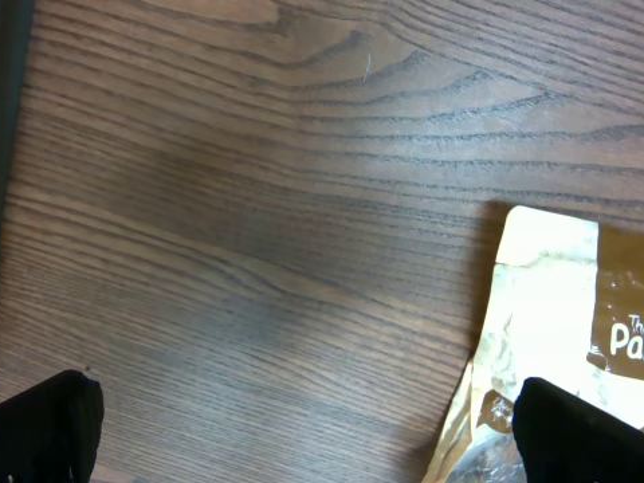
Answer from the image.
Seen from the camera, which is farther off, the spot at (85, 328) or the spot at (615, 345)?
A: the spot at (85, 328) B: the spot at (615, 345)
A
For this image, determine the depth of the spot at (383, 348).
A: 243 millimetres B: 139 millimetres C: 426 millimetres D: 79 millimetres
A
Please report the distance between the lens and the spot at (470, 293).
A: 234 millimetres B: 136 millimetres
A
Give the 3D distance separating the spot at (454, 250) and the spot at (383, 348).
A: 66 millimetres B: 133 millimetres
A
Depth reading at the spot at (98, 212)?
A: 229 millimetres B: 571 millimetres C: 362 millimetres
A
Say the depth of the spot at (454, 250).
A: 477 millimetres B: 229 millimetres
B
